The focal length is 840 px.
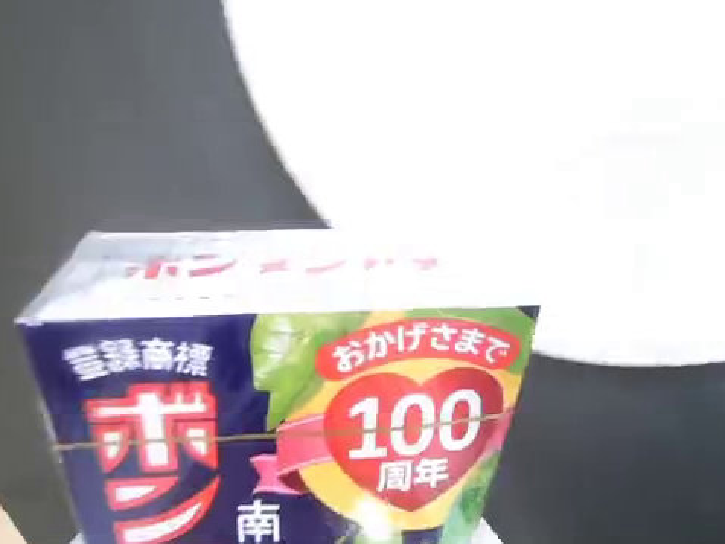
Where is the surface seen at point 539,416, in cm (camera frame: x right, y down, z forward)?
(3.9, 3.2, 18.1)

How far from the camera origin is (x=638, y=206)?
6.49 inches

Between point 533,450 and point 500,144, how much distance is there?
7.0 centimetres

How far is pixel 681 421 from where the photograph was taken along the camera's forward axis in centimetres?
17.9

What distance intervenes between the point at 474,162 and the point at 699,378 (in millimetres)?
71

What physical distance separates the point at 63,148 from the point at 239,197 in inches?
1.71

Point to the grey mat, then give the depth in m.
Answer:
(51, 84), 0.170 m

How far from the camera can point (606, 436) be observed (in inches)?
7.14

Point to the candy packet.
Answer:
(296, 467)

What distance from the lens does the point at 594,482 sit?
186 mm

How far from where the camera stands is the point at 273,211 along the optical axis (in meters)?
0.173

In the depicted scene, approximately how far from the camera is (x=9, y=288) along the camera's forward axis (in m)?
0.187

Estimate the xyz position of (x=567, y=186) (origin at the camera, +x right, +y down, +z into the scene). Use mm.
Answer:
(41, -17, 165)

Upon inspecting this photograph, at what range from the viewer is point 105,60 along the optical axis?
167 mm

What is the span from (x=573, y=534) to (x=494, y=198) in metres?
0.086

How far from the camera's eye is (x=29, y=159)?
0.177 meters
